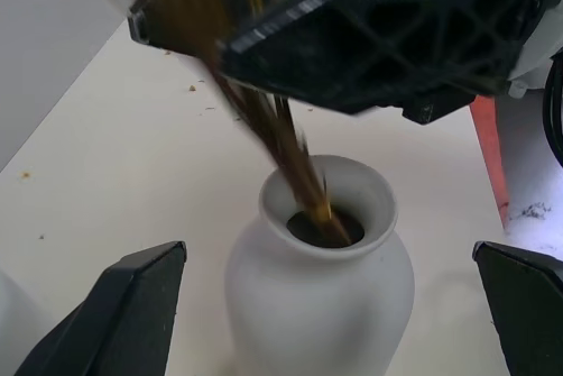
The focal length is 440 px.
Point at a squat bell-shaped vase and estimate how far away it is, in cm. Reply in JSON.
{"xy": [319, 303], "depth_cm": 15.7}
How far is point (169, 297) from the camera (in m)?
0.09
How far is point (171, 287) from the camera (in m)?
0.09
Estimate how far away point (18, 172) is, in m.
0.38
